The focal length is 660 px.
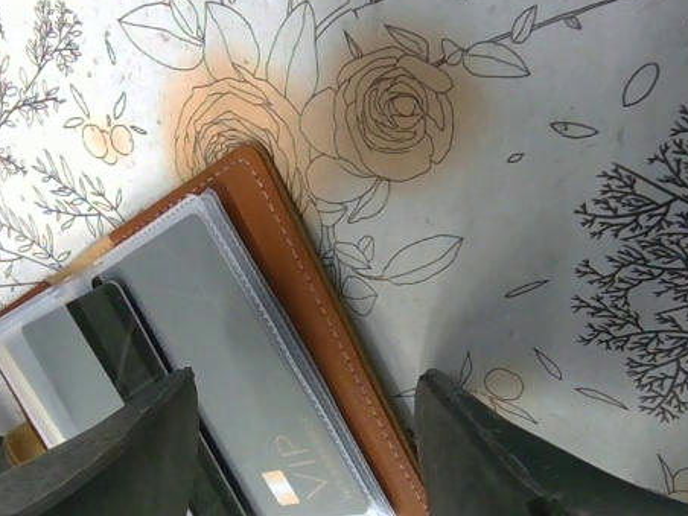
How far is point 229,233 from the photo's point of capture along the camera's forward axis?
155 millimetres

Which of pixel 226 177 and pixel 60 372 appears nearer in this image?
pixel 226 177

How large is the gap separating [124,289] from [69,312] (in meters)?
0.026

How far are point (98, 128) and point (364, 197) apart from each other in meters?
0.079

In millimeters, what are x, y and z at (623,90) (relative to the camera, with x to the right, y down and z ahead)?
(45, -27, 112)

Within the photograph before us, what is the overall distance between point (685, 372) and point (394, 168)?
6.7 cm

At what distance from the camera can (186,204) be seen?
155 millimetres

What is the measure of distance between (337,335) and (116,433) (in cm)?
6.5

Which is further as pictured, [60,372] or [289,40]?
[60,372]

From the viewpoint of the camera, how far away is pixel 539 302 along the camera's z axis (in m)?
0.131

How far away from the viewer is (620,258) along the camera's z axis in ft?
0.397

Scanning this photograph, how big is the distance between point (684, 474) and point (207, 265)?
4.41 inches

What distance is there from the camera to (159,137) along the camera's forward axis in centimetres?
16.4

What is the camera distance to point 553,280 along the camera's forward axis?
0.128 metres

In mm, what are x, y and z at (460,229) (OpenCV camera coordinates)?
(23, -6, 134)

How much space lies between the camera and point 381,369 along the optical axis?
0.156 meters

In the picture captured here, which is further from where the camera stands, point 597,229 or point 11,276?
point 11,276

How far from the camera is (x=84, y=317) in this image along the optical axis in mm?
185

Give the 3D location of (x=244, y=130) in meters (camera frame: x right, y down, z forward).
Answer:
(-0.023, -0.029, 0.151)

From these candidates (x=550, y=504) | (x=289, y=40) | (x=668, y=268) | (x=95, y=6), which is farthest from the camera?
(x=95, y=6)

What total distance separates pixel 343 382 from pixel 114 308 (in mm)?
68

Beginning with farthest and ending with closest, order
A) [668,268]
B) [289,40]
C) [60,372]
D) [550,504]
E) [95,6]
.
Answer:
[60,372] > [95,6] > [289,40] > [668,268] > [550,504]

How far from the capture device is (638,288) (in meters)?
0.121
